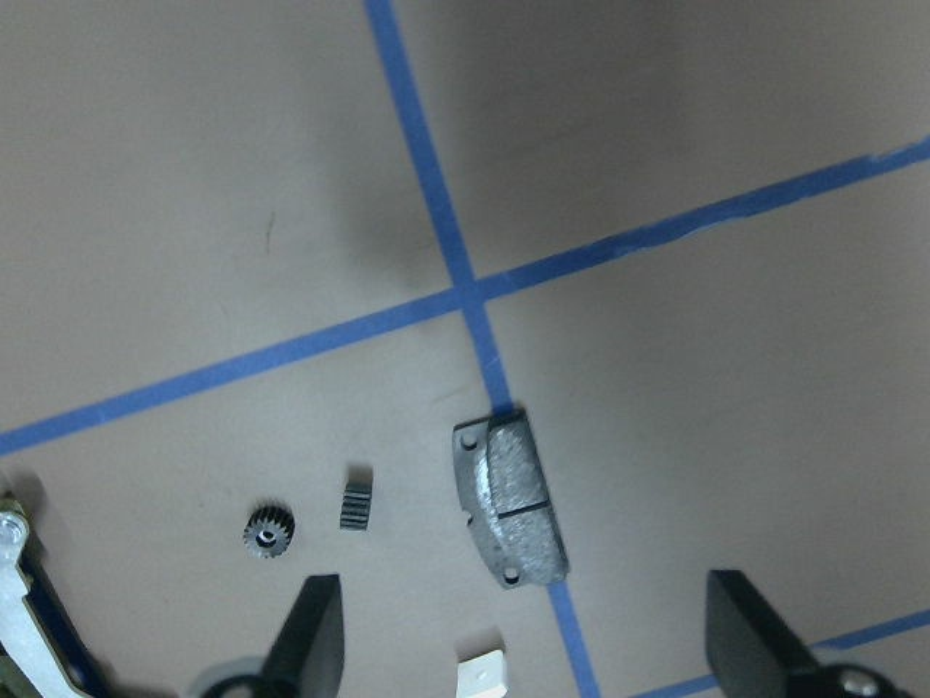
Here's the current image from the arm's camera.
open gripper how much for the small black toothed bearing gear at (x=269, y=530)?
Approx. 2.1 centimeters.

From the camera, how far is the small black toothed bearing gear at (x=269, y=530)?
Approx. 31.0 centimeters.

